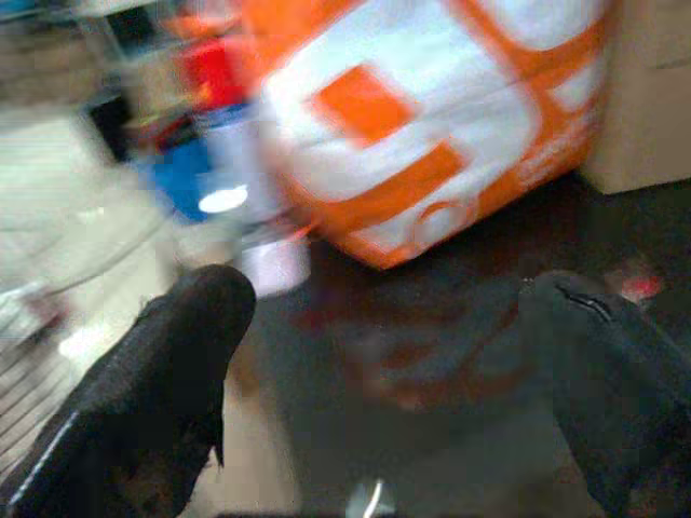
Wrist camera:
distance camera pixel (x=350, y=60)
[millimeters] A rough figure will do. Leave out the unit. 276
Say the depth of pixel (x=485, y=99). [millimeters] A rough figure will do. Leave out the unit. 303
the depth at pixel (x=588, y=136) in millimeters? A rough figure will do. Leave out the unit. 378
